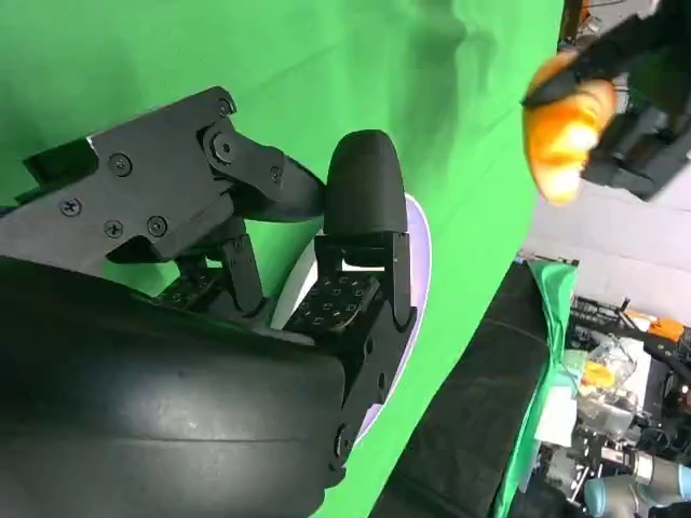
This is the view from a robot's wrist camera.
> held bread visible? (yes/no)
Yes.
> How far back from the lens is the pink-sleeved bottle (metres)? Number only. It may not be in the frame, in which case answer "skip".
skip
> How far from the spot at pixel 662,173 is the spot at pixel 611,65 (metres)? Number only.
0.073
